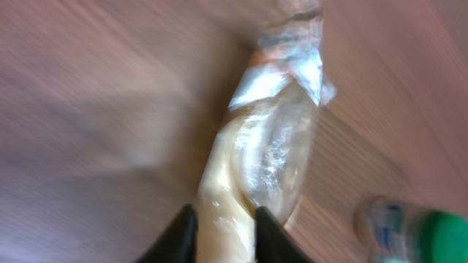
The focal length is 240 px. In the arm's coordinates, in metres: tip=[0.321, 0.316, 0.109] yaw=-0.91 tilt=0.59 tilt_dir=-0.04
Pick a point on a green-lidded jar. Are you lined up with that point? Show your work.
Green-lidded jar: at (408, 233)
Where the gripper would land: (178, 172)
Error right in the image ≈ 0.238 m
Error up in the image ≈ -0.072 m
Image right, in the arm's axes = (cos(yaw), sin(yaw)) = (cos(-0.91), sin(-0.91)) = (0.614, -0.790)
Image up, in the arm's axes = (-sin(yaw), cos(yaw)) = (0.790, 0.614)
Move = error right · image right + error up · image up = 0.238 · (0.614, -0.790) + (-0.072) · (0.790, 0.614) = (0.089, -0.232) m
Goal = tip + move = (0.321, 0.316) + (0.089, -0.232) = (0.410, 0.084) m
Distance to move = √(0.089² + (-0.232)²) = 0.248 m
Lined up (within 0.02 m)? 0.248 ≥ 0.02, so no
